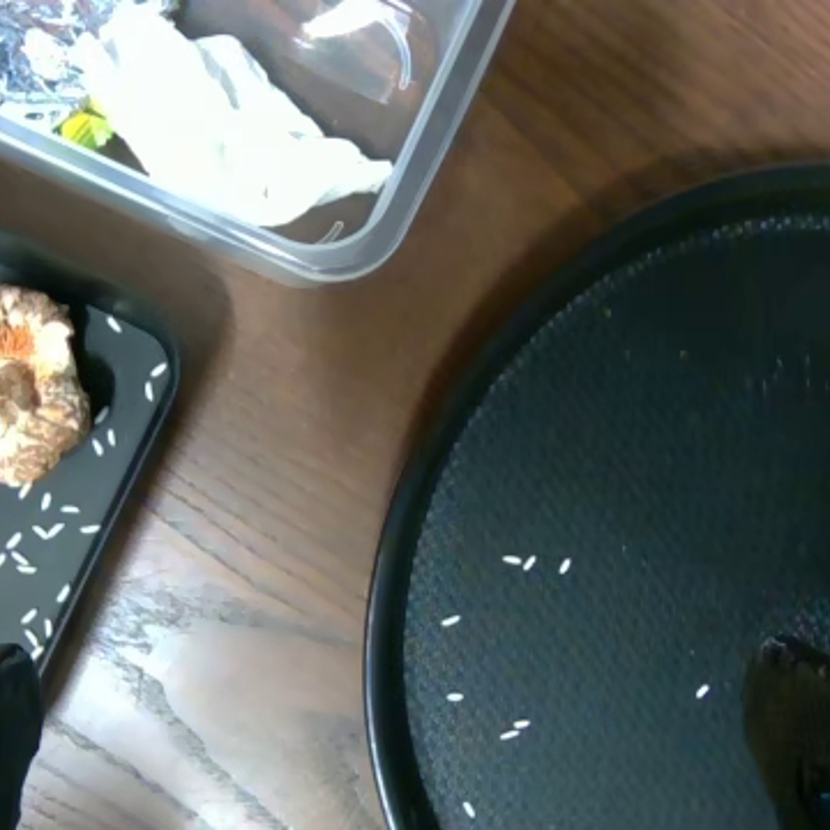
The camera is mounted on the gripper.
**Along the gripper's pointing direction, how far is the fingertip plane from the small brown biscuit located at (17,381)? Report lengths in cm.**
About 15.2 cm, forward only.

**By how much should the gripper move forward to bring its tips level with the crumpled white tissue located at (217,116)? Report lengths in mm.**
Roughly 189 mm.

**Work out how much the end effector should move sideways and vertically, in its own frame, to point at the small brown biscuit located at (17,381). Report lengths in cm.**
To line the gripper up with the small brown biscuit located at (17,381) in its own frame, it should move 12.3 cm left and 2.5 cm down.

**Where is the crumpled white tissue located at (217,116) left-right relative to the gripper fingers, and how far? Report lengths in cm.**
From here, 5.8 cm left.

